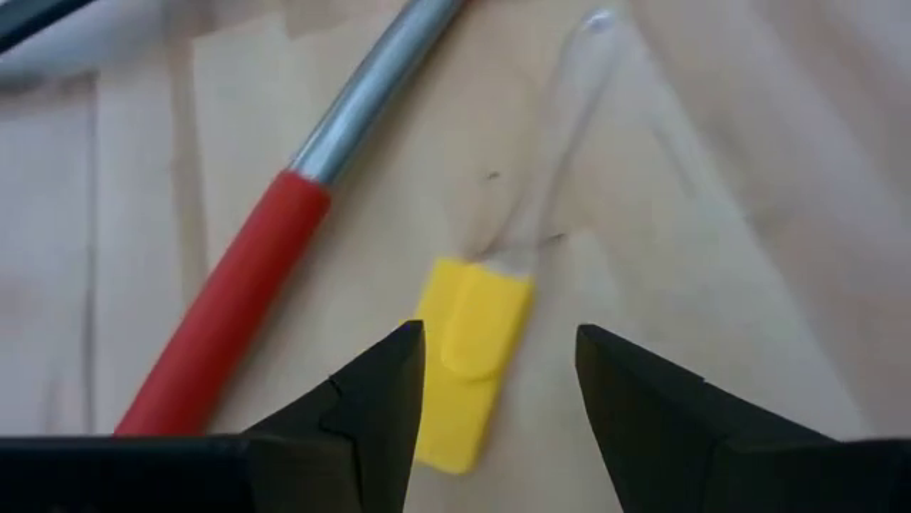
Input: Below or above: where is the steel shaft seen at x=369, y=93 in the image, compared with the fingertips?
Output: In the image, the steel shaft seen at x=369, y=93 is above the fingertips.
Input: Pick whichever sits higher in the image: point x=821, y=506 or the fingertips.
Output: In the image, the fingertips appear higher than point x=821, y=506.
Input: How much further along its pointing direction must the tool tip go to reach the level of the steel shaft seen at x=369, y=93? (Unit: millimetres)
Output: 83 millimetres forward.
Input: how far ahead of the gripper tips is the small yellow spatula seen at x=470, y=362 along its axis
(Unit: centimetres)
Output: About 2.3 centimetres along the axis.
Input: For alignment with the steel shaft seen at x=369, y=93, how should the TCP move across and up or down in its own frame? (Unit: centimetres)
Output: Go 4.3 centimetres to the left and 5.5 centimetres up.
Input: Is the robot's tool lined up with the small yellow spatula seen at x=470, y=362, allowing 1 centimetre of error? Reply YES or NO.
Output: NO
